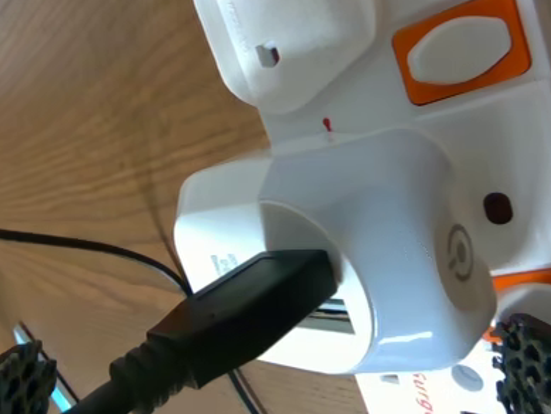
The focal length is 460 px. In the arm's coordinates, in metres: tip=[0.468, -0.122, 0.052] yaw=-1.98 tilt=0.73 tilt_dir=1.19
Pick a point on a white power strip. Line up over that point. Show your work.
White power strip: pixel (495, 107)
Going straight down, the gripper lands at: (273, 351)
Offset right in the picture ≈ 0.023 m
Offset up in the picture ≈ 0.050 m
Picture right, in the arm's axes = (cos(yaw), sin(yaw)) = (cos(-1.98), sin(-1.98)) = (-0.398, -0.917)
Picture up, in the arm's axes = (-sin(yaw), cos(yaw)) = (0.917, -0.398)
Move = offset right × picture right + offset up × picture up = 0.023 × (-0.398, -0.917) + 0.050 × (0.917, -0.398) = (0.037, -0.041) m
New position = tip + move = (0.468, -0.122) + (0.037, -0.041) = (0.505, -0.163) m
Distance to move = √(0.037² + (-0.041)²) = 0.055 m
Lined up before moving (within 0.02 m)? 0.055 ≥ 0.02, so no
